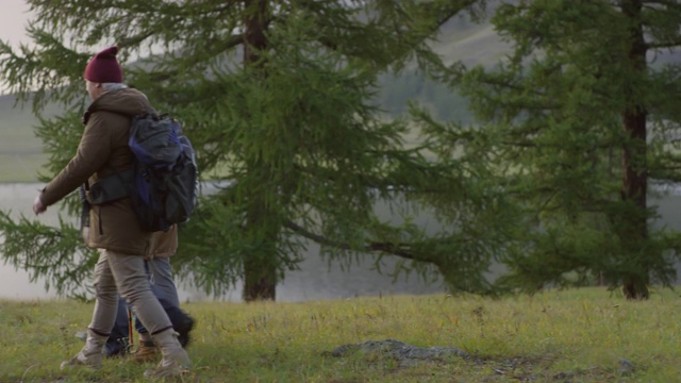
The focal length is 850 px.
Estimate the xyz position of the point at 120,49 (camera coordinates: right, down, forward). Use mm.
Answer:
(-4072, -2632, 15672)

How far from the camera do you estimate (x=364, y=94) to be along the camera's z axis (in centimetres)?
1307

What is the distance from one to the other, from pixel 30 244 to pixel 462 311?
831cm

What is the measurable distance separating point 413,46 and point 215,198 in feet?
17.5

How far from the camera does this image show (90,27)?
15.6 m

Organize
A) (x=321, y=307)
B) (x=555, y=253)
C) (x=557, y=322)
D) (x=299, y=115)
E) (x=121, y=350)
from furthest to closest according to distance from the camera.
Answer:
(x=555, y=253), (x=299, y=115), (x=321, y=307), (x=557, y=322), (x=121, y=350)

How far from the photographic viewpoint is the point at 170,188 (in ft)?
16.6

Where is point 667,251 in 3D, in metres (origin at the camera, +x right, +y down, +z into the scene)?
(7.18, 1.32, 18.56)

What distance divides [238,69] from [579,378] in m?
9.30

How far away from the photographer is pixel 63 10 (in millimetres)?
15188

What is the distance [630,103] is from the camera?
17.8 m

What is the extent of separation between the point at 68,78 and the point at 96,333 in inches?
411

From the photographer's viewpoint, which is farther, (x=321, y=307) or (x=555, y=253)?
(x=555, y=253)

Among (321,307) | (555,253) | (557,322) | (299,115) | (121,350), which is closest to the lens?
(121,350)

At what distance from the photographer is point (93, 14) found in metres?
15.3

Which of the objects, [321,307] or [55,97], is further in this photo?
[55,97]

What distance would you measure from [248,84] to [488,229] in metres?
4.87

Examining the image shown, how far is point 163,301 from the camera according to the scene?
590 cm

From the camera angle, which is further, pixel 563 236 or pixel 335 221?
pixel 563 236

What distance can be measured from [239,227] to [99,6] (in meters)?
4.95

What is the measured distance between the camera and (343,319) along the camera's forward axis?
26.8 feet

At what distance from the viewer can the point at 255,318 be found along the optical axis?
8.37m

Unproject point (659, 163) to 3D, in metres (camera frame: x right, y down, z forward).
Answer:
(7.14, -0.63, 18.94)
